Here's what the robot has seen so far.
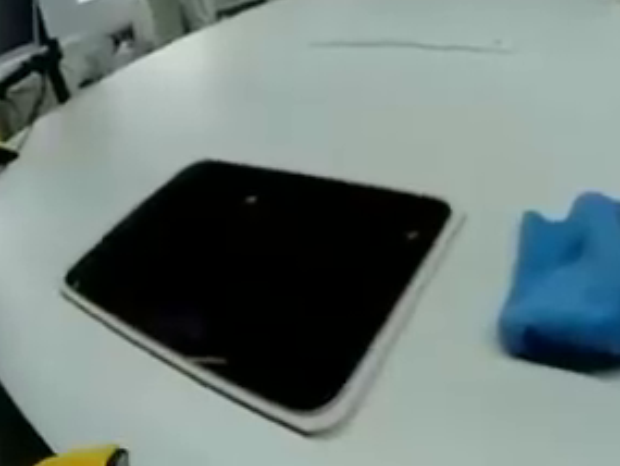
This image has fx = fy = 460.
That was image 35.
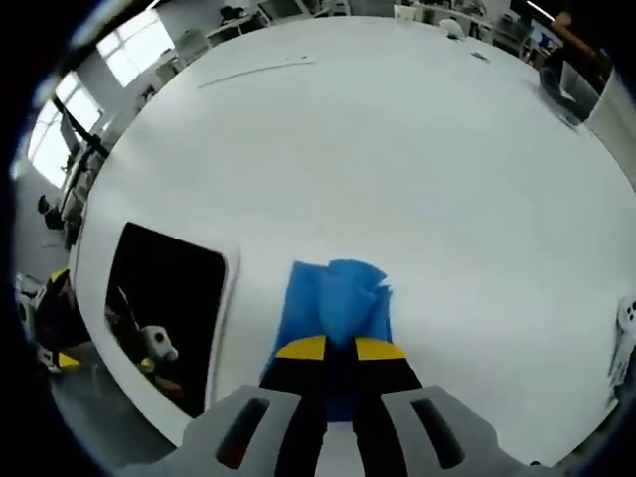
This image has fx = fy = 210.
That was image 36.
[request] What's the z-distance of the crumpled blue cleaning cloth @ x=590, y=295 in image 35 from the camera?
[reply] approximately 168 mm
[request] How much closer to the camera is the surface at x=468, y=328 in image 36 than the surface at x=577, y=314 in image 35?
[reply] 48 mm
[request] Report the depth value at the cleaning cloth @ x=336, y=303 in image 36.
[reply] approximately 107 mm
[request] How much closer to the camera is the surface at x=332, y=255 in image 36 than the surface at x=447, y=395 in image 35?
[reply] 29 mm
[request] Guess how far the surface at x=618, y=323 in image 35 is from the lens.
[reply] approximately 155 mm
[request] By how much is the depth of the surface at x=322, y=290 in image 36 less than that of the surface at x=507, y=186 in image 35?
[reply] 164 mm
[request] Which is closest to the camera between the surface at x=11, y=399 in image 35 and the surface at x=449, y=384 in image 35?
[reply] the surface at x=449, y=384 in image 35
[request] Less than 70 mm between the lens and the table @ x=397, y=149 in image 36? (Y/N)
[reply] N
